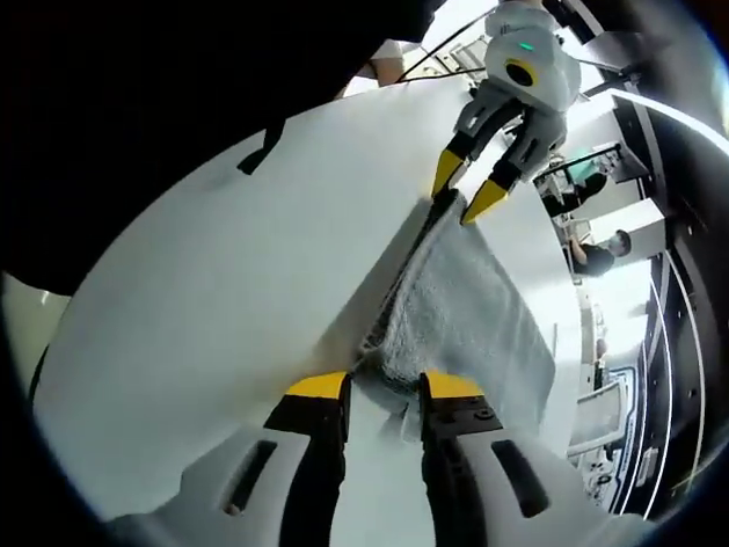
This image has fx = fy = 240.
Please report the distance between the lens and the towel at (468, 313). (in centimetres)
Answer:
That's 18.1 centimetres.
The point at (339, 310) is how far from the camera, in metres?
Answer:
It's 0.132 metres away.
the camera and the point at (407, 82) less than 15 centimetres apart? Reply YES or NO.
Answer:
NO
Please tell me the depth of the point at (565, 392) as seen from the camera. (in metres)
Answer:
Approximately 0.432 metres.
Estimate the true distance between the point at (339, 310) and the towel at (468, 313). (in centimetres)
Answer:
It comes to 10.9 centimetres.
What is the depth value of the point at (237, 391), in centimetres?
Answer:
Approximately 9.1 centimetres.
